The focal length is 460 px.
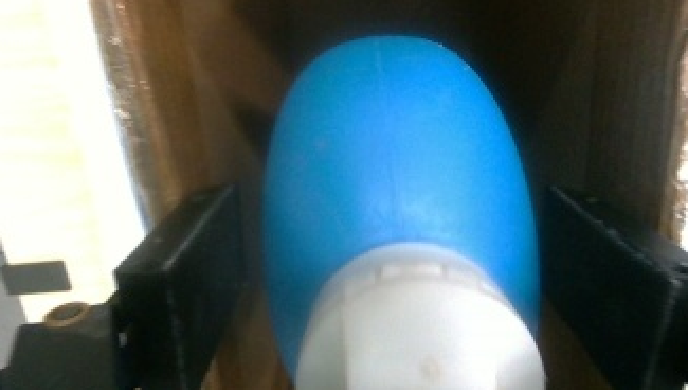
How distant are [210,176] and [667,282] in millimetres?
81

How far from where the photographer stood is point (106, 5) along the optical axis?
0.077 meters

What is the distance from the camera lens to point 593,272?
0.080 meters

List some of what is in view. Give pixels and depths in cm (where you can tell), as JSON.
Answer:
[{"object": "blue bottle", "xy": [401, 176], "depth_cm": 8.3}, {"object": "white cap", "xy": [420, 359]}]

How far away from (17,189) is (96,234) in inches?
2.16

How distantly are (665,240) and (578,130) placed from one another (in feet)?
0.137

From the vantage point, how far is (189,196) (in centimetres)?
8.5

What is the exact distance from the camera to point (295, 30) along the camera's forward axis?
0.226 metres

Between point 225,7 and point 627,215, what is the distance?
114 mm

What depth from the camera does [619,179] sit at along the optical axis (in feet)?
0.264

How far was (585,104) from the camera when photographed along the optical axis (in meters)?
0.110

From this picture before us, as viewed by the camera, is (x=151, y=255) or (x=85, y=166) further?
(x=85, y=166)

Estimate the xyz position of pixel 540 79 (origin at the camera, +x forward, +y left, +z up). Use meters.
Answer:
(0.138, -0.059, 0.035)

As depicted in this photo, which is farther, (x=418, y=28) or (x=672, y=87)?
(x=418, y=28)

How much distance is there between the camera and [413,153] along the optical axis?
3.35 inches

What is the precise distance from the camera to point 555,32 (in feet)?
0.411

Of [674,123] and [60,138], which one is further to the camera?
[60,138]

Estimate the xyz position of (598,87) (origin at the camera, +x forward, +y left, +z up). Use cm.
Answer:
(10.4, -5.8, 2.4)
